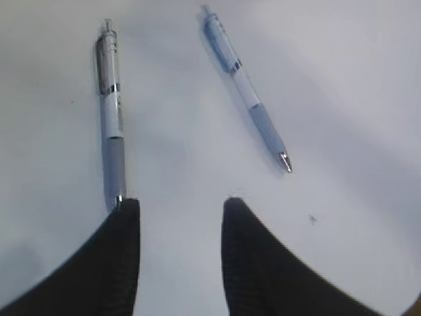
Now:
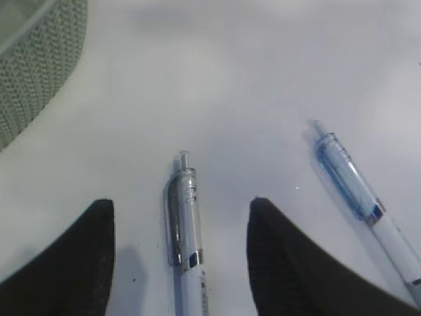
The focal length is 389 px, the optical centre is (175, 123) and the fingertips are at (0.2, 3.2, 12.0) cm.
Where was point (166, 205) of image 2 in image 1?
[95, 55]
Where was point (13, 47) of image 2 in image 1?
out of view
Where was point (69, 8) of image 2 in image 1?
out of view
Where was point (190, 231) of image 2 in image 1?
[111, 71]
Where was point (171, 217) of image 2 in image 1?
[98, 63]
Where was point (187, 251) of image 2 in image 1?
[109, 83]
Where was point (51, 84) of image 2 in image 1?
out of view
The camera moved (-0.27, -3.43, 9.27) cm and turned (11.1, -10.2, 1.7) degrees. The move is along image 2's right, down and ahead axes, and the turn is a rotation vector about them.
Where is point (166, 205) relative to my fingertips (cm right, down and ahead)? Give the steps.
Match in image 1: (95, 55)
Lens distortion: small
Corrected for the turn = (95, 55) rotated by (-11.1, 10.2, -1.7) degrees = (165, 133)
Shift in y = 133 - 205 = -72 px
Pixels from centre = 133 - 123 = 10 px
Depth = (focal length * move down - pixels from centre * move ahead) / shift = (389 * (-3.43) - 10 * 9.27) / (-72) = (-1334.27 - 92.7) / (-72) = -1426.97 / (-72) = 19.8 cm
Right of the camera = (x - centre x) * depth / focal length = (166 - 175) * 19.8 / 389 = -0.5 cm
Down from the camera = (y - centre y) * depth / focal length = (205 - 123) * 19.8 / 389 = 4.2 cm
Offset = (right, down, depth) - fingertips = (-0.5, 4.2, 19.8) - (0.2, 3.2, 12.0) = (-0.7, 1.0, 7.8) cm
Would closing now pinch that exact spot? no
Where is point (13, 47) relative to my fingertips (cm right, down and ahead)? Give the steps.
Match in image 1: out of view, so can't triangulate
Estimated depth ≈ 16.0 cm
Right of the camera = (x - centre x) * depth / focal length = (13 - 175) * 16.0 / 389 = -6.7 cm
Down from the camera = (y - centre y) * depth / focal length = (47 - 123) * 16.0 / 389 = -3.1 cm
Offset = (right, down, depth) - fingertips = (-6.7, -3.1, 16.0) - (0.2, 3.2, 12.0) = (-6.9, -6.3, 4.0) cm
Would closing now pinch that exact spot? no
